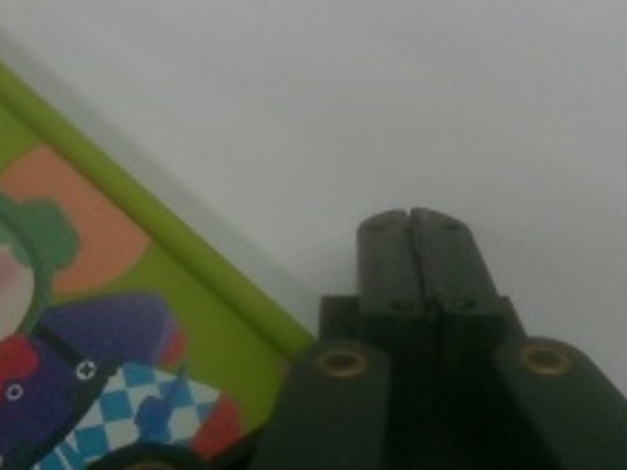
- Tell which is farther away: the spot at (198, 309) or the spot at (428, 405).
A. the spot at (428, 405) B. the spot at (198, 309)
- B
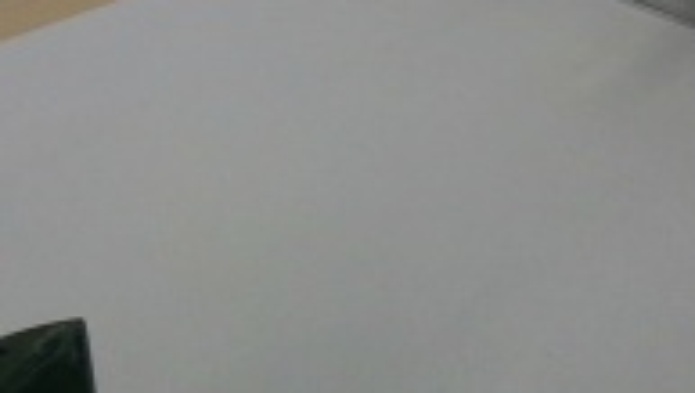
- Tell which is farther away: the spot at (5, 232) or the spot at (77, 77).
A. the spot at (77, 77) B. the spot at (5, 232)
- A
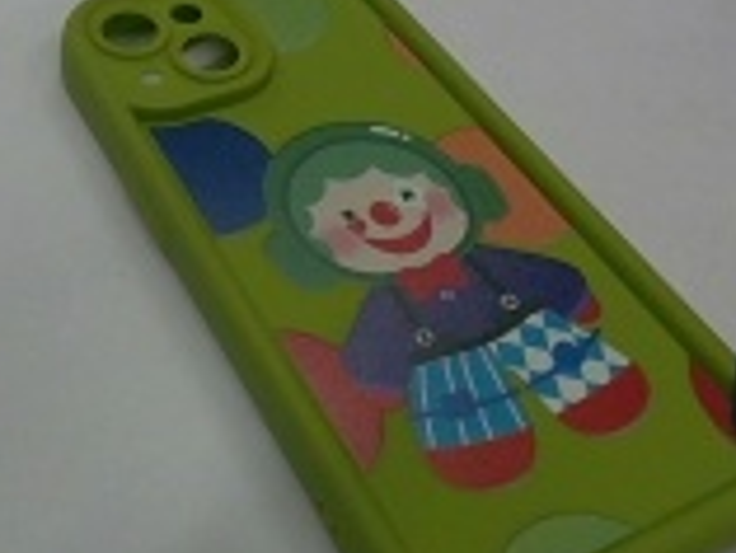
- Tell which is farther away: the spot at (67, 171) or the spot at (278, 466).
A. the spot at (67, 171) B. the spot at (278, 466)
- A
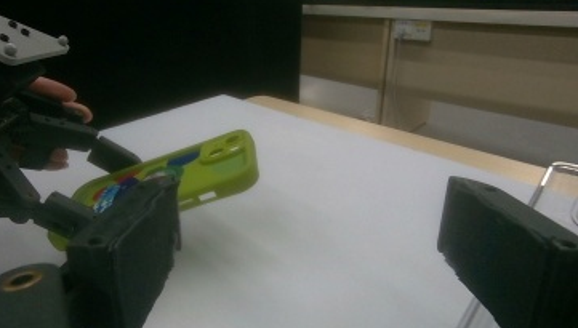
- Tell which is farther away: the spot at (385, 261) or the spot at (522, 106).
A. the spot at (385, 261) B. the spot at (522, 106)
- B
